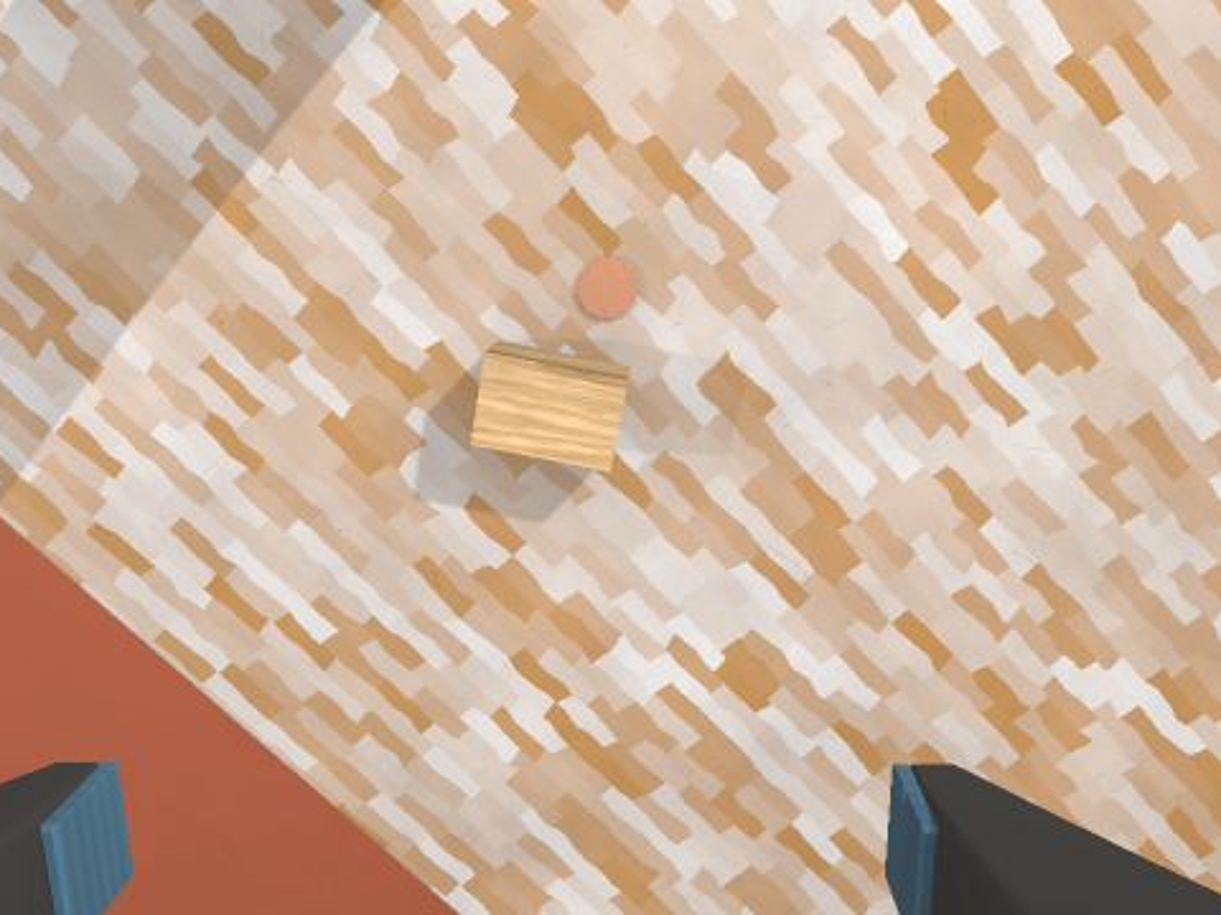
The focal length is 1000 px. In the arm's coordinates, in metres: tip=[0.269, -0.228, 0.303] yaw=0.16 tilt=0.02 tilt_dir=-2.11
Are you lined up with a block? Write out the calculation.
Block: pixel (550, 405)
Where the gripper would land: (601, 431)
Offset right in the image ≈ -0.017 m
Offset up in the image ≈ 0.009 m
Image right, in the arm's axes = (cos(yaw), sin(yaw)) = (cos(0.16), sin(0.16)) = (0.987, 0.159)
Image up, in the arm's axes = (-sin(yaw), cos(yaw)) = (-0.159, 0.987)
Move = offset right × image right + offset up × image up = -0.017 × (0.987, 0.159) + 0.009 × (-0.159, 0.987) = (-0.018, 0.006) m
Target = tip + move = (0.269, -0.228) + (-0.018, 0.006) = (0.251, -0.222) m
Distance to move = √((-0.018)² + 0.006²) = 0.019 m
Lined up (within 0.02 m)? 0.019 < 0.02, so yes
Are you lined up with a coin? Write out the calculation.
Coin: pixel (606, 288)
Where the gripper would land: (601, 431)
Offset right in the image ≈ 0.001 m
Offset up in the image ≈ 0.045 m
Image right, in the arm's axes = (cos(yaw), sin(yaw)) = (cos(0.16), sin(0.16)) = (0.987, 0.159)
Image up, in the arm's axes = (-sin(yaw), cos(yaw)) = (-0.159, 0.987)
Move = offset right × image right + offset up × image up = 0.001 × (0.987, 0.159) + 0.045 × (-0.159, 0.987) = (-0.006, 0.045) m
Target = tip + move = (0.269, -0.228) + (-0.006, 0.045) = (0.263, -0.183) m
Distance to move = √((-0.006)² + 0.045²) = 0.045 m
Lined up (within 0.02 m)? 0.045 ≥ 0.02, so no
